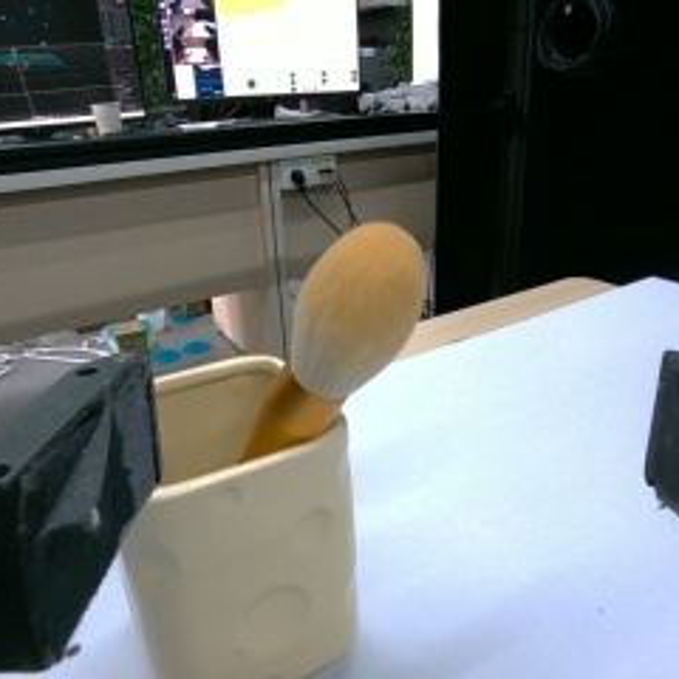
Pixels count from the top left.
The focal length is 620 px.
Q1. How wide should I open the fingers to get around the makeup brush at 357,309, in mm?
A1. 29 mm.

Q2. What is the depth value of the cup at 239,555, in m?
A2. 0.195 m.

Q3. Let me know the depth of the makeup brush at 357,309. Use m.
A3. 0.175 m.

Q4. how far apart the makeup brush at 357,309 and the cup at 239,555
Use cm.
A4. 8.9 cm.

